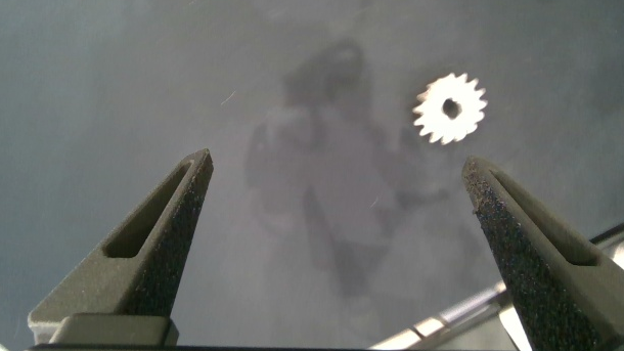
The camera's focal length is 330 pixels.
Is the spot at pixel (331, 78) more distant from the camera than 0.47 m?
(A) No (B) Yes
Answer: (A) No
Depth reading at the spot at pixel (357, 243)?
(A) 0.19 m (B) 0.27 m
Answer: (B) 0.27 m
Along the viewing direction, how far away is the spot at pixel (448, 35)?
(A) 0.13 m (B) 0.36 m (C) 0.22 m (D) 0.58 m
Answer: (C) 0.22 m
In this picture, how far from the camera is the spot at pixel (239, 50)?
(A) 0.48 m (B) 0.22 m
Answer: (B) 0.22 m
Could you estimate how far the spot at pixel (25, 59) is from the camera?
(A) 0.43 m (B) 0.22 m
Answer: (B) 0.22 m
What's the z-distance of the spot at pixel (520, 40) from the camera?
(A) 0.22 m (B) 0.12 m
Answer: (A) 0.22 m
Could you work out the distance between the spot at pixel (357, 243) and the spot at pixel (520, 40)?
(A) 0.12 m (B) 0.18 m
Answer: (B) 0.18 m
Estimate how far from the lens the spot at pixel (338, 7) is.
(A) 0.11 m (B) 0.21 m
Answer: (B) 0.21 m
